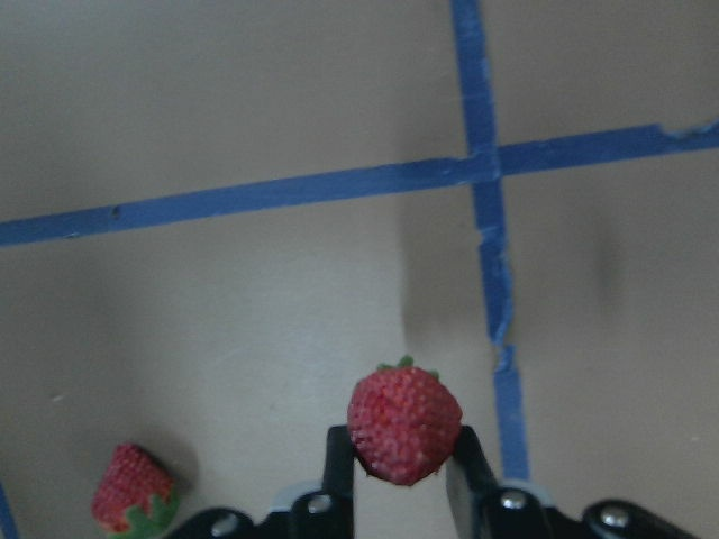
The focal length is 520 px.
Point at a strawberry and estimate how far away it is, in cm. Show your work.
Pixel: (402, 416)
Edges: (368, 376), (436, 470)
Apparent span = sqrt((436 - 368)^2 + (470 - 376)^2) = 116 px
Real span ≈ 3.1 cm
Distance from the camera = focal length * real span / apparent span = 520 * 3.1 / 116 = 13.9 cm
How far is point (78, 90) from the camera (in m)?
0.190
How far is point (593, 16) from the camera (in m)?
0.156
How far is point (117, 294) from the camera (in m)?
0.207
